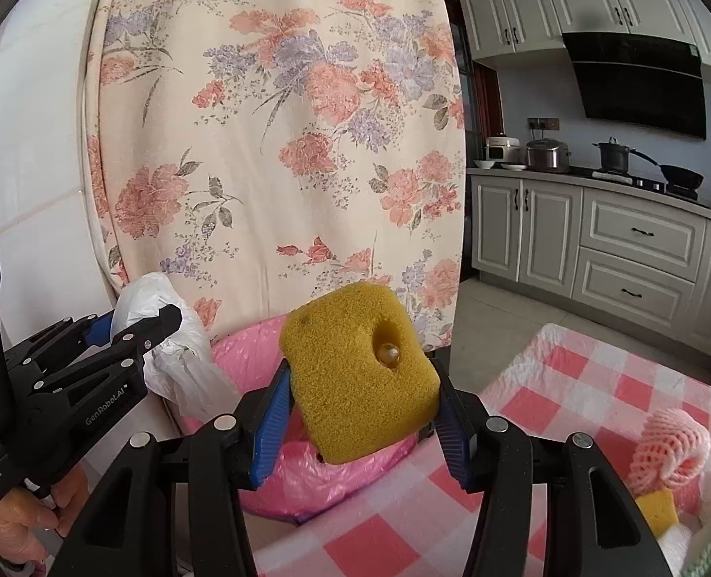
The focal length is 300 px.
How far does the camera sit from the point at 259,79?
0.34 m

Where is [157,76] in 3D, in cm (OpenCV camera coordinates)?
(-25.7, -27.6, 24.9)

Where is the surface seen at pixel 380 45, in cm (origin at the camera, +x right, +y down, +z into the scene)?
(4.2, -44.2, 41.1)

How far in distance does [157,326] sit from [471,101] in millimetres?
2428

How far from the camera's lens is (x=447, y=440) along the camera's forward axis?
8.4 centimetres

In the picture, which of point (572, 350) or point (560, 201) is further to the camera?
point (560, 201)

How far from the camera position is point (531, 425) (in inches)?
9.89

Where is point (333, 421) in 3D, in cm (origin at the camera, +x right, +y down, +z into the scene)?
(-0.8, 4.6, 9.8)

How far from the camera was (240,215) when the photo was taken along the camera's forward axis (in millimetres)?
392

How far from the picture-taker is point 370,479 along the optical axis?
224 millimetres

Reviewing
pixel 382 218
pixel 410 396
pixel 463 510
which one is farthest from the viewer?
pixel 382 218

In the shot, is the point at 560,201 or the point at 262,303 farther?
the point at 560,201

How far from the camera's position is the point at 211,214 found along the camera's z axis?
0.36 metres

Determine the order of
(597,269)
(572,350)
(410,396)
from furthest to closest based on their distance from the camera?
(597,269)
(572,350)
(410,396)

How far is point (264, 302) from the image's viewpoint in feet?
1.46

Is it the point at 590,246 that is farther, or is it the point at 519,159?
the point at 519,159

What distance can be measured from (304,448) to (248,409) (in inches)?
4.72

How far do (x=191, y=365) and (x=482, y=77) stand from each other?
2516 mm

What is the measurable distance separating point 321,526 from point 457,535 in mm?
111

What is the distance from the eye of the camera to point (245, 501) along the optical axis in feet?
0.66

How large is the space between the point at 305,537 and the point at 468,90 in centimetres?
251.0

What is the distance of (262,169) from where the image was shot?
0.39 meters

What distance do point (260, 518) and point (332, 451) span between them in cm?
21.0
